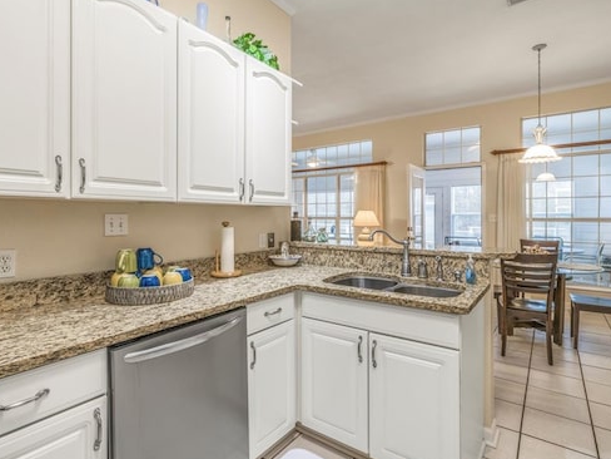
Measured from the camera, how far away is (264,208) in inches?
103

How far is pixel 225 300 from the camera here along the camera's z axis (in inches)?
60.4

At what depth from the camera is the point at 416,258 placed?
6.93ft

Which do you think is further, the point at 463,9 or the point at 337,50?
the point at 337,50

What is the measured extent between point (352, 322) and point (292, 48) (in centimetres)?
290

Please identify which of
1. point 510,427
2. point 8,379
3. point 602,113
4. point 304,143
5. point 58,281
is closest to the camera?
point 8,379

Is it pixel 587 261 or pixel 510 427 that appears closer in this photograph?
pixel 510 427

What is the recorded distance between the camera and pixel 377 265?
2.28 metres

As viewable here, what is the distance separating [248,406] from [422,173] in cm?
486

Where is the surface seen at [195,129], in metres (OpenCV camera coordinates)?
(-0.55, -0.51, 1.74)

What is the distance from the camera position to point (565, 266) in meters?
3.41

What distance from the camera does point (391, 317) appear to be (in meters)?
1.61

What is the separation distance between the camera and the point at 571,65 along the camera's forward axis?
3.82 meters

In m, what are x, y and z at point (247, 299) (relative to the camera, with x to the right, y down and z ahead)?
(-0.27, 0.31, 1.58)

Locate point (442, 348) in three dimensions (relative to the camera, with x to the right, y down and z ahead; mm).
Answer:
(583, 502, 1477)

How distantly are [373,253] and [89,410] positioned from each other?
5.58 feet

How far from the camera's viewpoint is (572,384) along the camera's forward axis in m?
2.58

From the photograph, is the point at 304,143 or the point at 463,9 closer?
the point at 463,9

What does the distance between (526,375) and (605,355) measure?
95 cm

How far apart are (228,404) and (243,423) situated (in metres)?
0.16

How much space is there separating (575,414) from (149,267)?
2.72m

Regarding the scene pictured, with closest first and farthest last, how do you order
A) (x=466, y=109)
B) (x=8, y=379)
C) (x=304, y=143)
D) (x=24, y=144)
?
(x=8, y=379) < (x=24, y=144) < (x=466, y=109) < (x=304, y=143)

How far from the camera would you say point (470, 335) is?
1.59m
